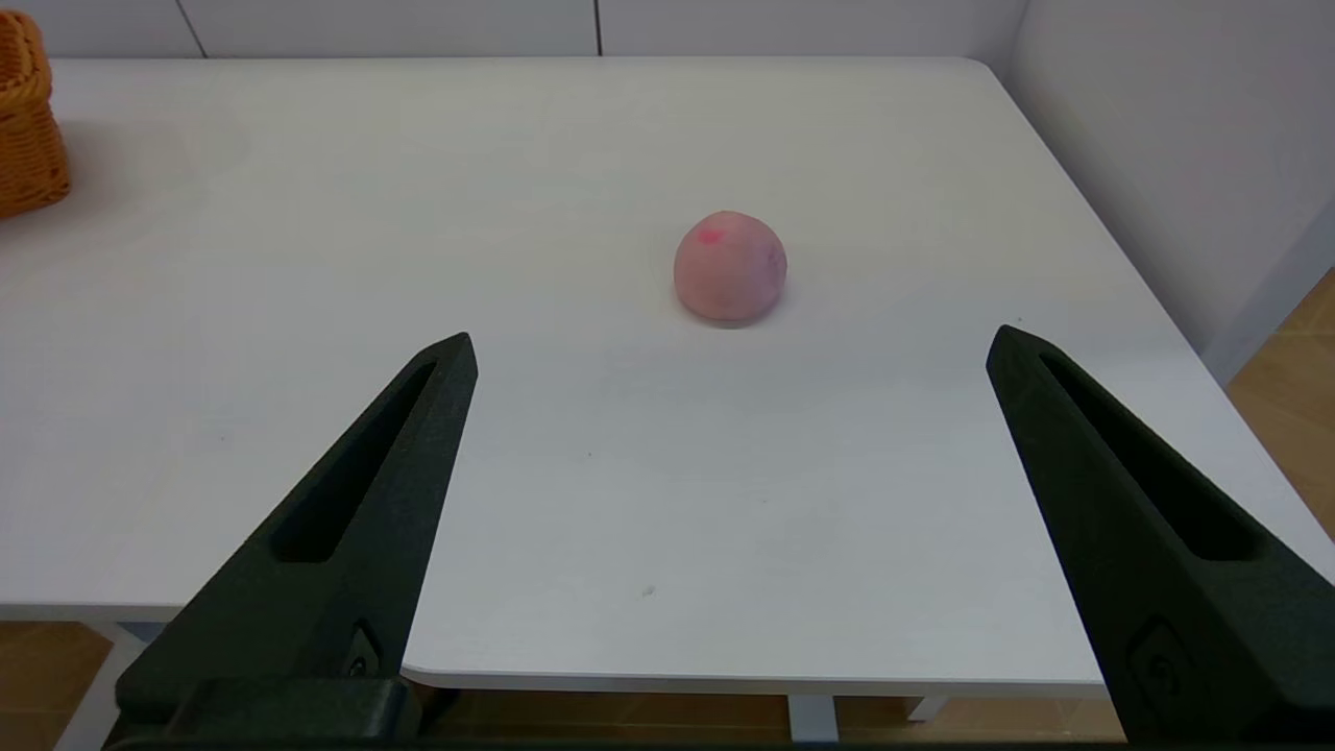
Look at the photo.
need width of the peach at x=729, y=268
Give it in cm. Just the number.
6
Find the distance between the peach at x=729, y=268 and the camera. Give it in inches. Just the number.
14
